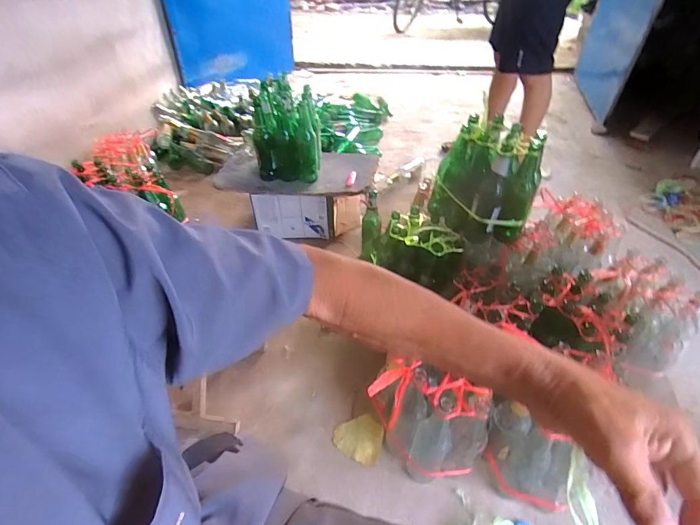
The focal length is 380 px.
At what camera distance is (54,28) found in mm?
1183

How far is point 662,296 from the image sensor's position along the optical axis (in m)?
0.863

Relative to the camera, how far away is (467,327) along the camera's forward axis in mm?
320

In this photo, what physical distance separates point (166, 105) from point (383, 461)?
5.612 feet

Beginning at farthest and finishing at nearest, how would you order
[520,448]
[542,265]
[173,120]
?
[173,120]
[542,265]
[520,448]

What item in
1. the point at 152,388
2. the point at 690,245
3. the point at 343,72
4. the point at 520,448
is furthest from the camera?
the point at 343,72

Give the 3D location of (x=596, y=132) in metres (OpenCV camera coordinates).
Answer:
(1.298, -0.687, 1.997)

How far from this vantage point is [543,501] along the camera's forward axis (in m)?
0.724

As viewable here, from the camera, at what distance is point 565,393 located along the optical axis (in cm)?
27.2

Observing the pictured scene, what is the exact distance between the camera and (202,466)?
44.1cm

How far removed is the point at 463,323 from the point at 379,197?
1.311 m

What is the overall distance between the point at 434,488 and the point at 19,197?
0.850 m

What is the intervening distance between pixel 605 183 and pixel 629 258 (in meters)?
1.012

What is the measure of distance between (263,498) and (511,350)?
0.299 m

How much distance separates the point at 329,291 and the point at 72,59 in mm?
1426

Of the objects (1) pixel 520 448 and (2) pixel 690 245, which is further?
(2) pixel 690 245

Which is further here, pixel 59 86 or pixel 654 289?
pixel 59 86

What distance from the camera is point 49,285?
0.200 metres

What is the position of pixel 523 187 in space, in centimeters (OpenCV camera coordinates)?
(39.6, -17.2, 86.3)

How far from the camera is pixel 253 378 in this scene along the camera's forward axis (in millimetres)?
983

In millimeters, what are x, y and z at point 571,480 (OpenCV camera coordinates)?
(188, 185, 321)

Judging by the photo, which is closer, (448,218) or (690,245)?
(448,218)

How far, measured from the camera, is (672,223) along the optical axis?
1.443 metres
